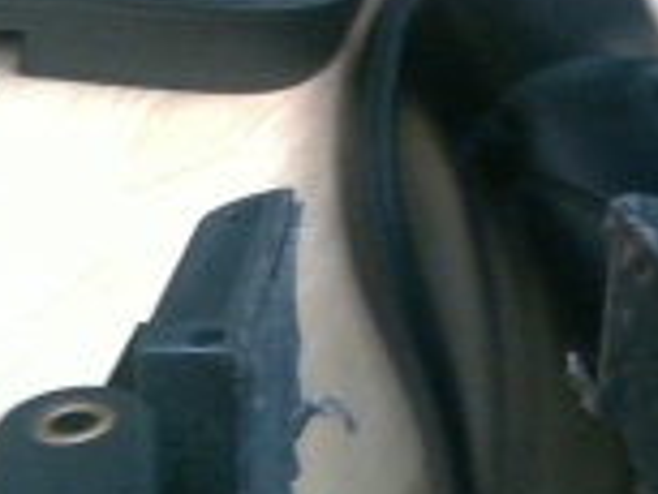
Input: How far is point [372, 83] from where the picture was taken in centimeters? Number only.
Output: 23.1
Input: Compute the norm of the vector from point [496, 427] to point [372, 83]. Measure in centimeters. Number only.
Output: 10.0
Input: Give the depth of point [169, 178] relative to the camera. Measure in centimeters. Number only.
Output: 22.0
Input: What's the distance to point [496, 427] from the camera position in centimeters? Number only.
Output: 16.6
Input: Point [518, 354] — depth in centimeters? Number only.
Output: 16.8
Input: What is the depth value of point [496, 79] in centimeters? Number only.
Output: 20.6
Input: Please compute the straight-line distance between point [372, 23] and point [144, 307]. Measure in centimeters. Number only.
Output: 9.9
